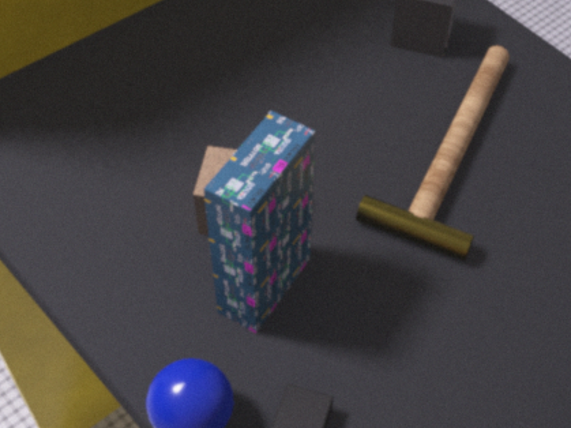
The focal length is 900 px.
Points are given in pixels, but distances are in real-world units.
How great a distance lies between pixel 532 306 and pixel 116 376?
1.215 ft

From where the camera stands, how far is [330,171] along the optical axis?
0.906m

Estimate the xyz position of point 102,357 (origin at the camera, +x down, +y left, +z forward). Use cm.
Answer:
(12.1, 15.3, 78.2)

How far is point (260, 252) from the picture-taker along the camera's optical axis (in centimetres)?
71.3

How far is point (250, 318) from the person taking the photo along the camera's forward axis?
779 millimetres

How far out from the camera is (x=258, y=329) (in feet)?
2.605

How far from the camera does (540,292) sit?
32.23 inches

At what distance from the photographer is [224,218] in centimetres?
68.2

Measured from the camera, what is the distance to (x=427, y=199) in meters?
0.852

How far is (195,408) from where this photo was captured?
27.08 inches

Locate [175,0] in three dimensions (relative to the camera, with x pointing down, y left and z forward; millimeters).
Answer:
(-245, 126, 1058)

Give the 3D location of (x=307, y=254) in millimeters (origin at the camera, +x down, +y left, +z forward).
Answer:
(37, -20, 827)

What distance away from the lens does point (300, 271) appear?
2.733 ft
